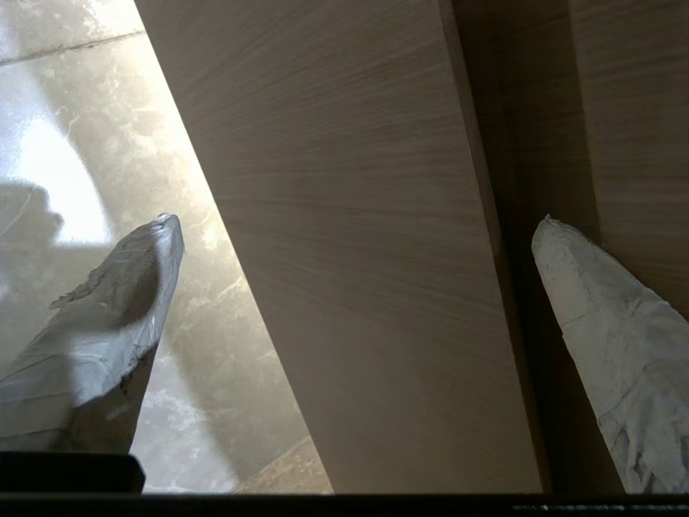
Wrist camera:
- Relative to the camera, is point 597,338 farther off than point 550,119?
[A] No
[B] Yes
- [A]
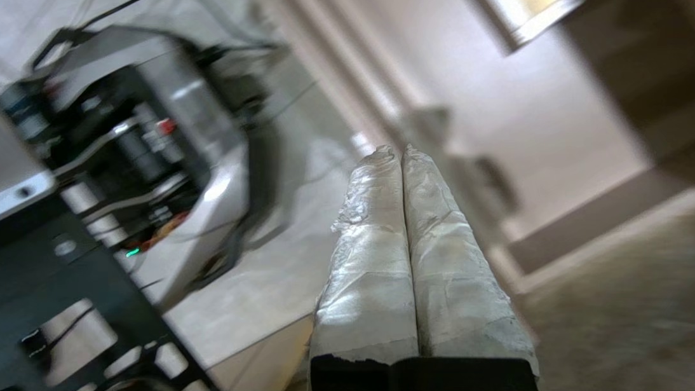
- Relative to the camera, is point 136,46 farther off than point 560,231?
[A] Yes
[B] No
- [A]
